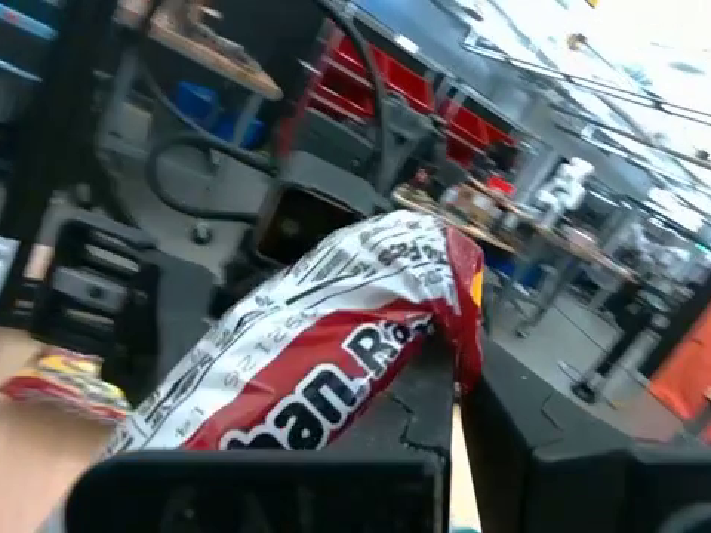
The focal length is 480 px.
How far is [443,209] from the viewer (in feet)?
12.337

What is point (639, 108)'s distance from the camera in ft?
15.709

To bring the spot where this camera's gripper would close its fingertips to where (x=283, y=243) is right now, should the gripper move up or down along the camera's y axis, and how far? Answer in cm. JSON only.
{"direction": "up", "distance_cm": 3.0}

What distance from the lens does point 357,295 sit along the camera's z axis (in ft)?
0.336

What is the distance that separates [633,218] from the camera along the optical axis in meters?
4.689

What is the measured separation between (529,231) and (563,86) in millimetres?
2217

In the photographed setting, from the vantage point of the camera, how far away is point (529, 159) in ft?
16.414

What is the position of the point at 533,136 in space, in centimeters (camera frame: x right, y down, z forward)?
(198.5, -144.2, 514.4)

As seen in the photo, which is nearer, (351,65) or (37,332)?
(37,332)

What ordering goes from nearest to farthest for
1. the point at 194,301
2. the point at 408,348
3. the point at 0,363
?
the point at 408,348 → the point at 194,301 → the point at 0,363

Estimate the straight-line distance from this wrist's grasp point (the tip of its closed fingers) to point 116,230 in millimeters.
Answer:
151

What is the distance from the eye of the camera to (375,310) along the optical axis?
0.099 m

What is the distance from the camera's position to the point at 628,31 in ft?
14.796

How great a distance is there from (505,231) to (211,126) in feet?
8.073

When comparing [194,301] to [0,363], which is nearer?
[194,301]

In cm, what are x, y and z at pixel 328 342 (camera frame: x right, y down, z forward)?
(-0.5, 1.6, 9.9)

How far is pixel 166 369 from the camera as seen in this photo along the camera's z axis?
16.4cm

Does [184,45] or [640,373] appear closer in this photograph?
[184,45]

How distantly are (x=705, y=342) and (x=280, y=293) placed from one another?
510.4 centimetres

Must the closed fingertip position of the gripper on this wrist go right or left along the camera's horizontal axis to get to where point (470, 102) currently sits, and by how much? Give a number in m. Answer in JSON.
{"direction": "right", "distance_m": 1.237}

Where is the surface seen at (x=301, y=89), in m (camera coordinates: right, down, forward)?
(-0.480, -1.609, 4.407)

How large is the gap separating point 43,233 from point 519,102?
5.602 meters

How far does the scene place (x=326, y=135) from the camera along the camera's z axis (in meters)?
0.270

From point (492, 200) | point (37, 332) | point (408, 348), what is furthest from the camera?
point (492, 200)

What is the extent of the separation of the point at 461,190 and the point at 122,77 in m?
2.532

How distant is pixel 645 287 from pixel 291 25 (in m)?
4.125

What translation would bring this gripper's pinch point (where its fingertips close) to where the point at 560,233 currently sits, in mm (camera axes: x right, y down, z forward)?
(1664, -294, 3673)
